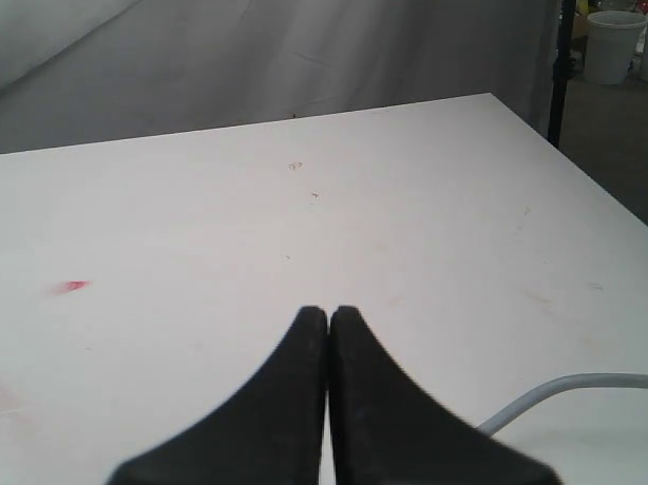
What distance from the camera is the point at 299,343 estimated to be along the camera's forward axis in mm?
97

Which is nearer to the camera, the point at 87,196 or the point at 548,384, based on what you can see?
the point at 548,384

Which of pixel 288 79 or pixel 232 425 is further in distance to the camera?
pixel 288 79

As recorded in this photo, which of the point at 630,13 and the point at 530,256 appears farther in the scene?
the point at 630,13

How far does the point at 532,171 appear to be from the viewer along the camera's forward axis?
0.519 metres

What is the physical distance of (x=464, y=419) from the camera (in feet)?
0.984

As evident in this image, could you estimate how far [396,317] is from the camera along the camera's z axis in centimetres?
36.8

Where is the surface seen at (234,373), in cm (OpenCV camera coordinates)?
(-5.7, 8.4, 33.5)

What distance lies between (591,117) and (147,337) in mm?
2441

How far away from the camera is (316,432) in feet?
0.223

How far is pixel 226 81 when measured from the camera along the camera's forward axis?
36.12 inches

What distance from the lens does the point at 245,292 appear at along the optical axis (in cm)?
40.0

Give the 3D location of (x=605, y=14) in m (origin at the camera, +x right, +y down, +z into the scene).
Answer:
(1.384, -1.126, 2.555)

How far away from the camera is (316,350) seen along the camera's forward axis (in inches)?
3.71

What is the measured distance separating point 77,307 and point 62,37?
61.4 cm

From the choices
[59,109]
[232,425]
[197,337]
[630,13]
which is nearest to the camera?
[232,425]

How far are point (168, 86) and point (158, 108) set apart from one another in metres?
0.042

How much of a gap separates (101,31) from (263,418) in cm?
91.4

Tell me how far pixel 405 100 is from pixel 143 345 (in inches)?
30.36

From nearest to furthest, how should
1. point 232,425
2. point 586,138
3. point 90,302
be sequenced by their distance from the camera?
point 232,425
point 90,302
point 586,138

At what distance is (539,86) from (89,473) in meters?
1.002

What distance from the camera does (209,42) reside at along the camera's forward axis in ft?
2.873

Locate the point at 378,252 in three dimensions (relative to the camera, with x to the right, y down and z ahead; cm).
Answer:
(4.5, 0.8, 43.0)
